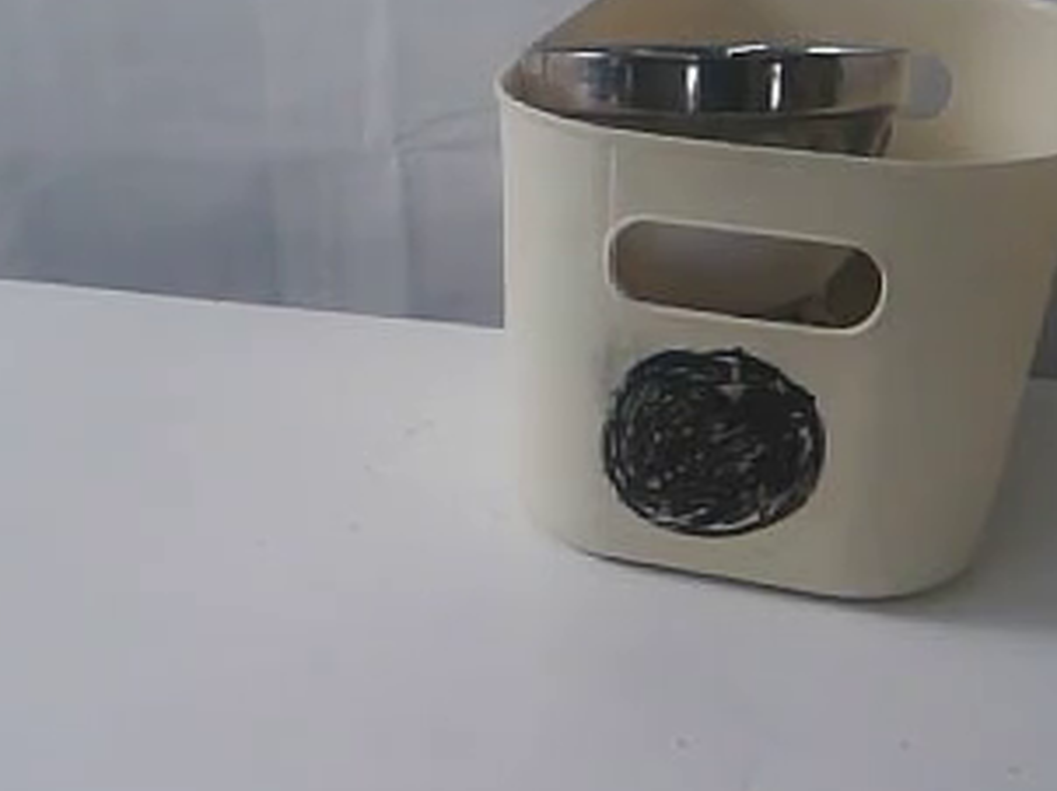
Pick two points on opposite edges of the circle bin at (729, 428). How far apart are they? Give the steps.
True size ≈ 18.1 cm
Edge pixels: (504, 258), (1044, 305)
Apparent size = √((1044 − 504)² + (305 − 258)²) = 542 px
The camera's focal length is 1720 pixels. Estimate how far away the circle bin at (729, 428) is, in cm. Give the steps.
Depth = focal length × true size / apparent size = 1720 × 18.1 / 542 = 57.4 cm
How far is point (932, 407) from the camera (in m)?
0.563
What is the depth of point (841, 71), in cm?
68.7
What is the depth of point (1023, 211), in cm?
54.9
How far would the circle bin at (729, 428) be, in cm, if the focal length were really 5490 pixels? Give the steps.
Depth = focal length × true size / apparent size = 5490 × 18.1 / 542 = 183.3 cm
